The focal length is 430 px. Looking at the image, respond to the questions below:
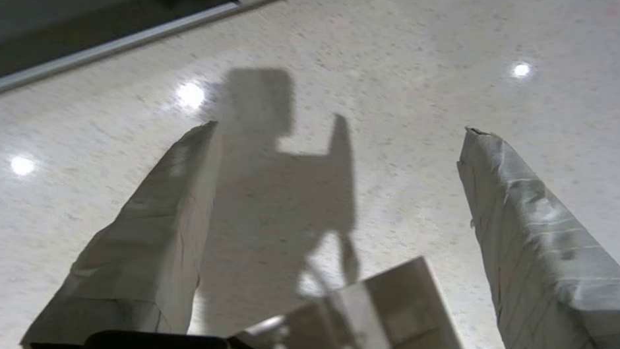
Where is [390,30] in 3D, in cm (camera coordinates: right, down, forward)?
(6.5, -11.9, 34.7)

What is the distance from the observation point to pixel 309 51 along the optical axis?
1.108ft

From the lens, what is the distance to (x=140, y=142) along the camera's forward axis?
314mm

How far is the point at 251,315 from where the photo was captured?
12.04 inches

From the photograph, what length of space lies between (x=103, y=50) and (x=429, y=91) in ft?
0.81

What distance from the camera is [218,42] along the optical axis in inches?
13.03

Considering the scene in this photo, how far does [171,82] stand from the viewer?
32.3 cm

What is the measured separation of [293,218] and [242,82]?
0.371 ft

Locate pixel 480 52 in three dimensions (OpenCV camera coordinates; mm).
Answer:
(142, -102, 353)

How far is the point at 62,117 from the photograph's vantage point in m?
0.31

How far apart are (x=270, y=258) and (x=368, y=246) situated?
7.4cm

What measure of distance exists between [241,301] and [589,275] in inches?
10.12

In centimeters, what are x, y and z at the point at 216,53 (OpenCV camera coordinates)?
(-7.5, -9.5, 33.0)

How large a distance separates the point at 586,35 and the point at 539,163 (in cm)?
12.5

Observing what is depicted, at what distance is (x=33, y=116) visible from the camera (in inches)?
12.10

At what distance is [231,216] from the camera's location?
0.31m

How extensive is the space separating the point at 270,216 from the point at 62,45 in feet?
0.59

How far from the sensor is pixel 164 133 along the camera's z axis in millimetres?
316
